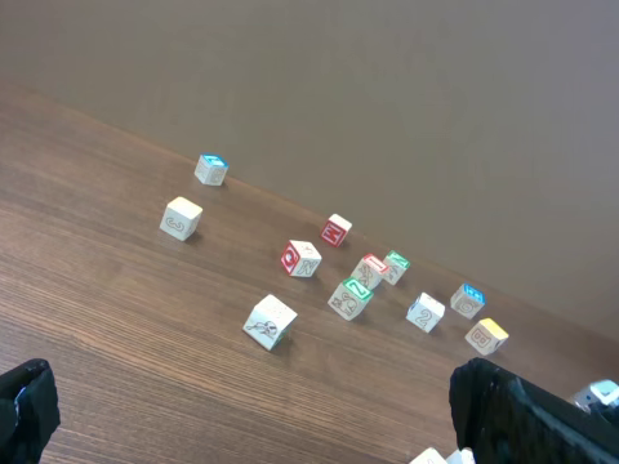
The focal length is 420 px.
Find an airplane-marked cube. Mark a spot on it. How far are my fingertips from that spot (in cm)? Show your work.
Where the fingertips would meet: pixel (257, 381), depth ≈ 9.5 cm
Airplane-marked cube: pixel (267, 326), depth ≈ 35.2 cm
Forward = object depth − fingertip depth = 35.2 − 9.5 = 25.7 cm
Right of the fingertips ≈ 0.6 cm
Down from the fingertips ≈ 4.5 cm
Total distance = √(forward² + right² + down²) = √(25.7² + 0.6² + 4.5²) = 26.1 cm
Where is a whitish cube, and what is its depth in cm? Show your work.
Location: (351, 297)
Opposite edges: (338, 313), (361, 284)
Size in pixels = √((361 − 338)² + (313 − 284)²) = 37 px
True size ≈ 4.0 cm
Depth = focal length × true size / size in pixels = 420 × 4.0 / 37 = 45.4 cm
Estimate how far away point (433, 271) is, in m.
0.649
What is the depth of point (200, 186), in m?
0.558
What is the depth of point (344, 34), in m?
0.526
